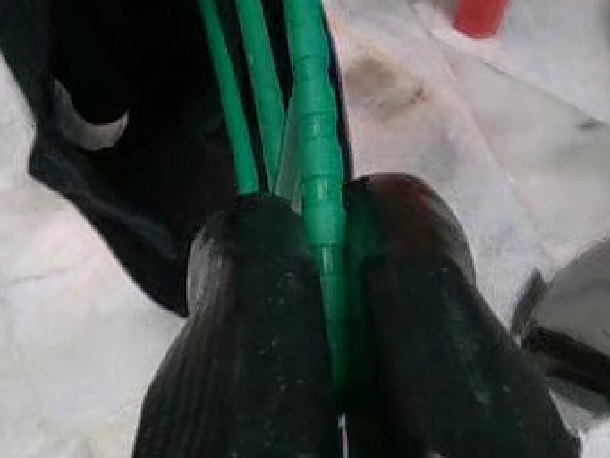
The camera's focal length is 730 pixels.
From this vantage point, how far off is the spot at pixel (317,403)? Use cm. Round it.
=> 6 centimetres
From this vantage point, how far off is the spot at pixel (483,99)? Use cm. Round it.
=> 101 centimetres
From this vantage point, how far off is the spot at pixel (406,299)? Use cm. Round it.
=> 7 centimetres
